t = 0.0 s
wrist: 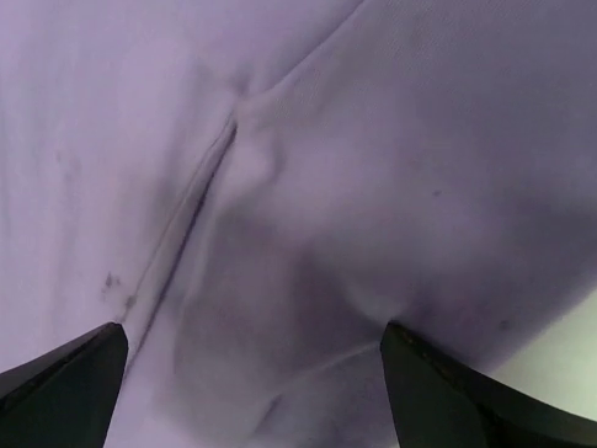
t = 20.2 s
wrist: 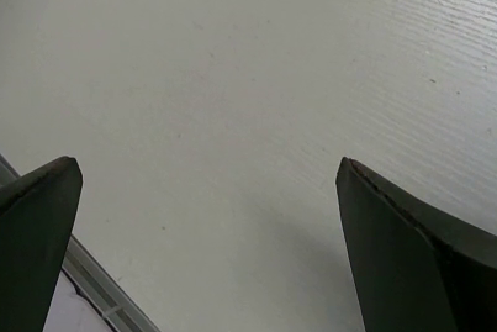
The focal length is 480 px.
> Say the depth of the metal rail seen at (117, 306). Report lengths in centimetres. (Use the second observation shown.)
Approximately 38.0 cm.
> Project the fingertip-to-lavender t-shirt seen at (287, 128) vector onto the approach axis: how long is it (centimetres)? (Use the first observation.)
Approximately 3.1 cm.
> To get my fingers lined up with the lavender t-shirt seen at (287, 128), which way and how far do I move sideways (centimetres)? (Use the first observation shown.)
Right: 0.9 cm.
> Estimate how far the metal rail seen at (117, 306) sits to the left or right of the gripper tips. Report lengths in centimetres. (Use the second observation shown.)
Left: 8.2 cm.
